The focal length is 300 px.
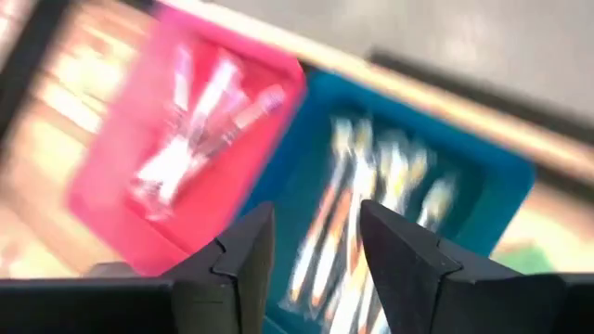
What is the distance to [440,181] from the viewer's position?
10.52 inches

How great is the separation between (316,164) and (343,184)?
3.9 centimetres

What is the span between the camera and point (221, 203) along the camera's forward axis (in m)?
0.343

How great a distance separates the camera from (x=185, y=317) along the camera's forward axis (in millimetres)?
41

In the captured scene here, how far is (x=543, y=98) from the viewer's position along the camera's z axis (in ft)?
0.847

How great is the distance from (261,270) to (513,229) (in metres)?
0.264

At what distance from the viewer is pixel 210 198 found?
0.347m

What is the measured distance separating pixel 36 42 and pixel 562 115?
0.676 meters

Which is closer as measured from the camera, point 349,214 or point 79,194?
point 349,214

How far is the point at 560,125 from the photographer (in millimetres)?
252

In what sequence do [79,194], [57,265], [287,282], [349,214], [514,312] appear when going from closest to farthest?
1. [514,312]
2. [349,214]
3. [287,282]
4. [79,194]
5. [57,265]

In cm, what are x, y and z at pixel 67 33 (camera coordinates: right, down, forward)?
(-35.1, -20.0, 45.9)

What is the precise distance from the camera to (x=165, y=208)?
0.356m

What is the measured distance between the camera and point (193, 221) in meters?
0.350

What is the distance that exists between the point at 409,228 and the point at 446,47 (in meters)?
0.271

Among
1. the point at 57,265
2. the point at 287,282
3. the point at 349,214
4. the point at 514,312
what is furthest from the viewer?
the point at 57,265

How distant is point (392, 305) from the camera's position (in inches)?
3.23

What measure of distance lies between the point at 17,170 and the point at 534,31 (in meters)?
0.678

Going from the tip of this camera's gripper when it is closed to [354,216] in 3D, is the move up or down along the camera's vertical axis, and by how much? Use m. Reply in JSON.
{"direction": "down", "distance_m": 0.029}

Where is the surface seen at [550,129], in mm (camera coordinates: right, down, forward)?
(216, -30, 253)

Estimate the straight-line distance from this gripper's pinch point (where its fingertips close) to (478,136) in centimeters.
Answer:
16.3

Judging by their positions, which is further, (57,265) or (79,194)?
(57,265)

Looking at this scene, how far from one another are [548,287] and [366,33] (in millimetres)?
319

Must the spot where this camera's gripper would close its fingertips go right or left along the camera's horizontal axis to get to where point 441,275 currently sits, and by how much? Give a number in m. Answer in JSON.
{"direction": "right", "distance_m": 0.018}

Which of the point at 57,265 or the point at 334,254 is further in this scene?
the point at 57,265

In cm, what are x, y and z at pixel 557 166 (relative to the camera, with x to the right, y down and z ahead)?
(21.5, 0.2, 24.5)

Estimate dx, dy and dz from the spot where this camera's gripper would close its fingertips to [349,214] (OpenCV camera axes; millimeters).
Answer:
(39, 28, 171)
